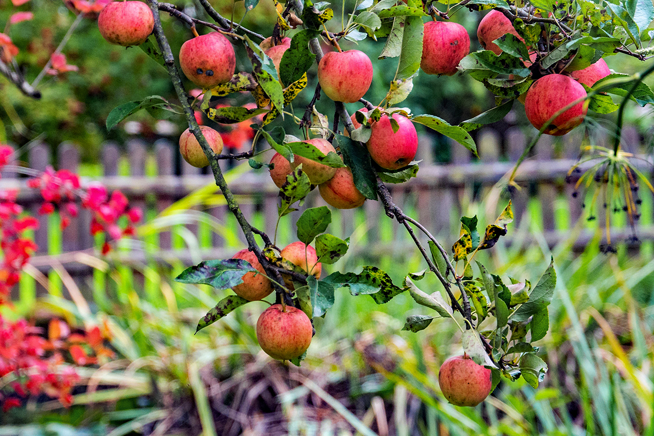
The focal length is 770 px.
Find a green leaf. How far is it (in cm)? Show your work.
Pixel: (217, 273)
Edge pixels: (175, 277), (255, 269)
Apparent span = √((255 - 175)² + (277 - 269)²) = 80 px
Physical span ≈ 8.5 cm
Distance from the camera = focal length · physical span / apparent span = 770 · 8.5 / 80 = 81.8 cm
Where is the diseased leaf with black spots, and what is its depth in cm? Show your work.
Pixel: (221, 310)
Edge pixels: (195, 329), (242, 297)
Apparent span = √((242 - 195)² + (329 - 297)²) = 57 px
Physical span ≈ 6.3 cm
Distance from the camera = focal length · physical span / apparent span = 770 · 6.3 / 57 = 85.1 cm
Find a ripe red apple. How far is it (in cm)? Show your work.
Pixel: (554, 102)
Edge pixels: (524, 99), (587, 108)
Apparent span = √((587 - 524)² + (108 - 99)²) = 64 px
Physical span ≈ 6.8 cm
Distance from the camera = focal length · physical span / apparent span = 770 · 6.8 / 64 = 81.8 cm
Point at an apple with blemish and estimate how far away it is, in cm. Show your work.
Pixel: (208, 60)
Edge pixels: (179, 56), (235, 63)
Apparent span = √((235 - 179)² + (63 - 56)²) = 56 px
Physical span ≈ 6.3 cm
Distance from the camera = focal length · physical span / apparent span = 770 · 6.3 / 56 = 86.6 cm
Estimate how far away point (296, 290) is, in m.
0.847
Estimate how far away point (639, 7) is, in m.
0.828
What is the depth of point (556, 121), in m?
0.841
